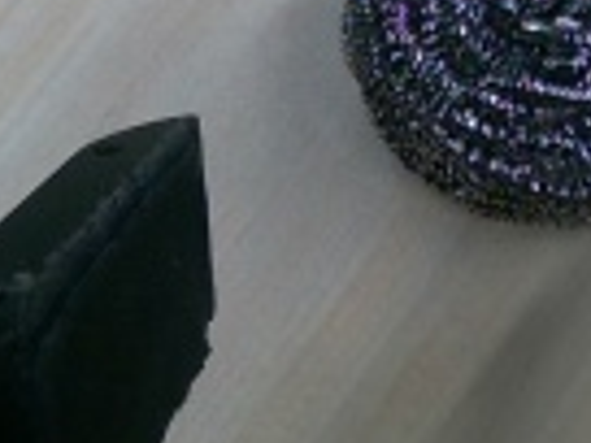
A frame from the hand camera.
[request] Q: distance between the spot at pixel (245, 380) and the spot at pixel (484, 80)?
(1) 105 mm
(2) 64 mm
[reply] 2
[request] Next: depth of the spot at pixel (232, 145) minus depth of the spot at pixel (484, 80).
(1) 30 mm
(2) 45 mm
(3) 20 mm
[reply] 2
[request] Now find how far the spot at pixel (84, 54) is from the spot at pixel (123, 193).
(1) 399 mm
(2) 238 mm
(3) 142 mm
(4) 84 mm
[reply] 4
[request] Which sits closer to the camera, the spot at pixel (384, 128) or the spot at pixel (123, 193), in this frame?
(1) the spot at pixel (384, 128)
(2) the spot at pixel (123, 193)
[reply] 2
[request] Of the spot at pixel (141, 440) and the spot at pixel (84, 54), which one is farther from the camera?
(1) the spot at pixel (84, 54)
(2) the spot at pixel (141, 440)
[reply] 1
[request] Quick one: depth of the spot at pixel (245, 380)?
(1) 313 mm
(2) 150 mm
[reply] 2
